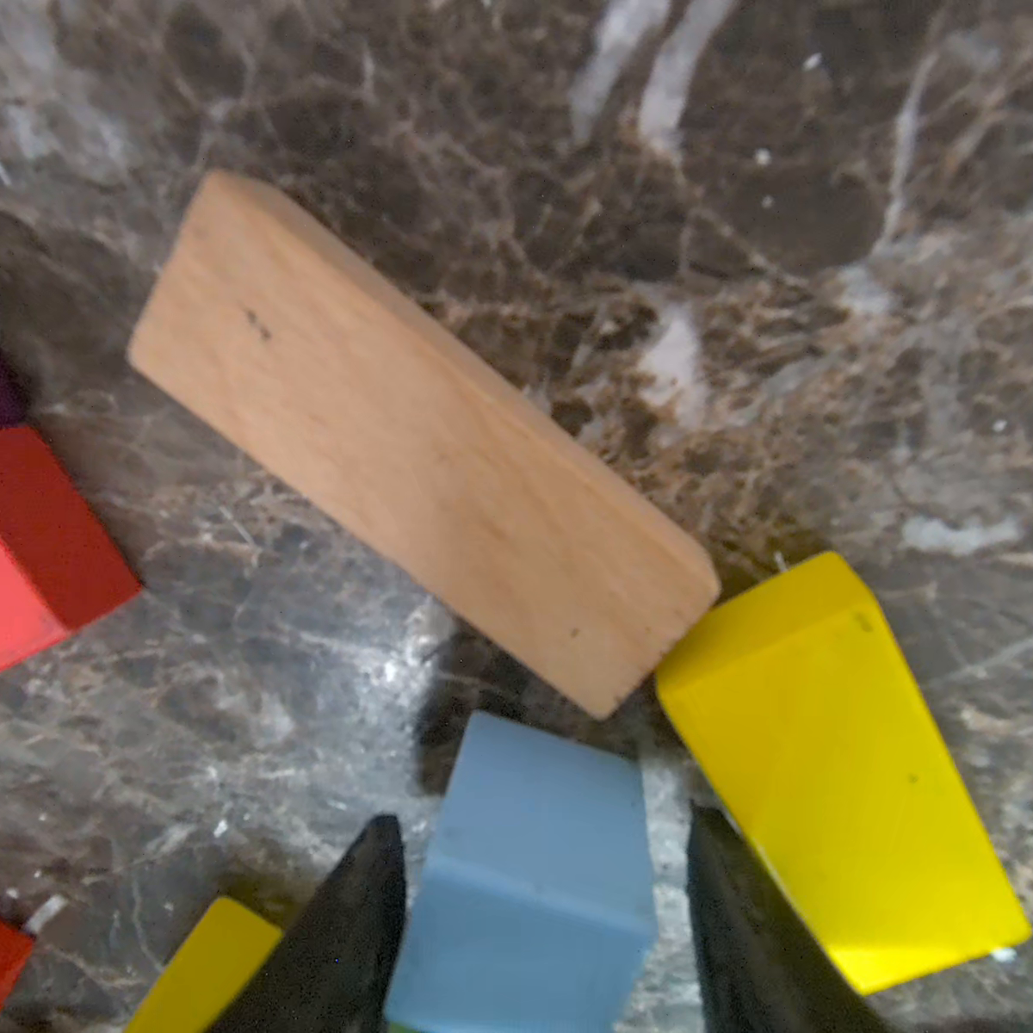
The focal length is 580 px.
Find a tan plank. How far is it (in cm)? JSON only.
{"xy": [281, 338], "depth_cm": 6.8}
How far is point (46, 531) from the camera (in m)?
0.086
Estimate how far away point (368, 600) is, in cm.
9.4
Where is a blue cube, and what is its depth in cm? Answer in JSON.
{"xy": [534, 916], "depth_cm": 7.5}
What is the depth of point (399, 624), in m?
0.095
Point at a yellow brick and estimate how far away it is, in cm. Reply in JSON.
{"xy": [786, 686], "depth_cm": 7.6}
